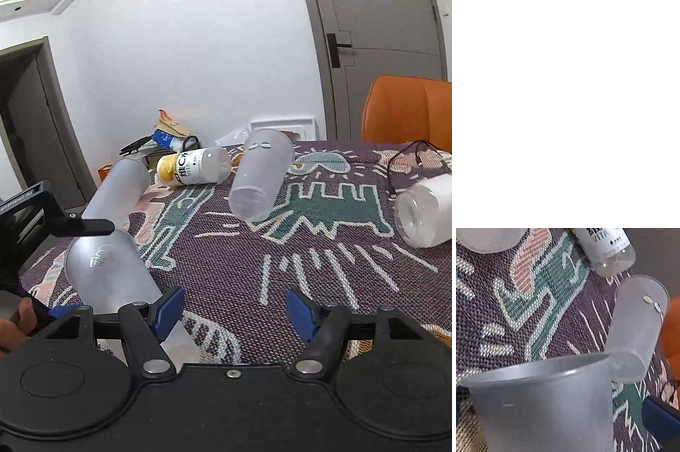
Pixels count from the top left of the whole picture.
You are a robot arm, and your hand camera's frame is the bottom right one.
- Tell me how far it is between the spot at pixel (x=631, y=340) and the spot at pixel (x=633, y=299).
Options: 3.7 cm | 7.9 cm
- 7.9 cm
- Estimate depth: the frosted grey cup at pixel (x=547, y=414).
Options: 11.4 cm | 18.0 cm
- 11.4 cm
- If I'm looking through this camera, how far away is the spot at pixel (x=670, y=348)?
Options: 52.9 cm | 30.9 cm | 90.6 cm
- 90.6 cm
